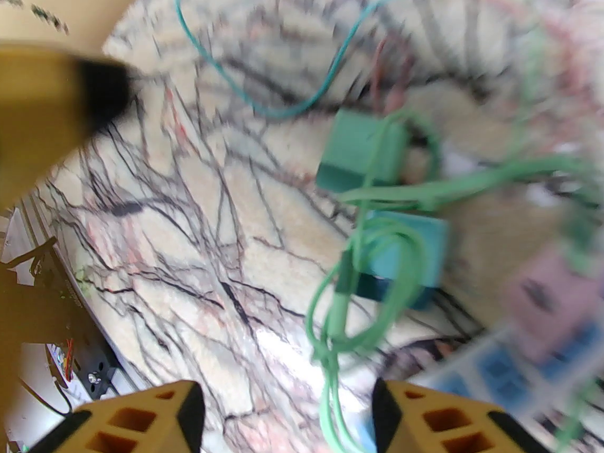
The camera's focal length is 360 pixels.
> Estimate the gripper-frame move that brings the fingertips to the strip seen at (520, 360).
right 9.7 centimeters, then down 3.2 centimeters, then forward 1.3 centimeters
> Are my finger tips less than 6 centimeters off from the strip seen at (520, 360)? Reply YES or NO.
NO
